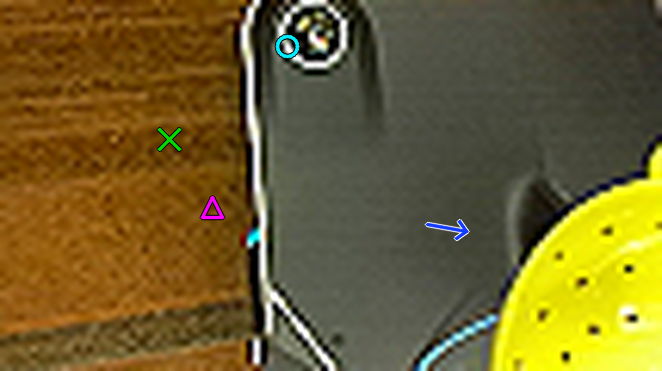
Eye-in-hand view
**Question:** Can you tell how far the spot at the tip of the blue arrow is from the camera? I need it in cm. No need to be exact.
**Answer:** Around 40 cm

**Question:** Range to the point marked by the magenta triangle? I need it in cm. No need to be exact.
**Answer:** Around 71 cm

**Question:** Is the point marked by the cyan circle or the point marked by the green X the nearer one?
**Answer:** The point marked by the cyan circle

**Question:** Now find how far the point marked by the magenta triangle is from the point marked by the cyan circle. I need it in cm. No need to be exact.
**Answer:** Around 32 cm

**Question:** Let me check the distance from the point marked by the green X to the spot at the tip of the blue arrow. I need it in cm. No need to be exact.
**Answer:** Around 44 cm

